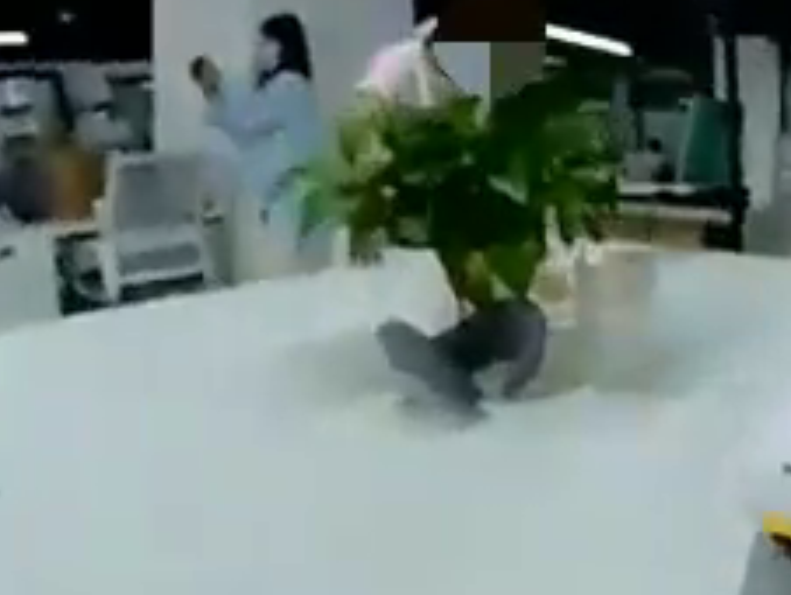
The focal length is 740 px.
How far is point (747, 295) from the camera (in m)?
1.147
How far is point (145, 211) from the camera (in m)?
2.648
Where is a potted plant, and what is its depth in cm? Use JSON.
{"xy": [467, 180], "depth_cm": 70.8}
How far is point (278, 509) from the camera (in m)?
0.492
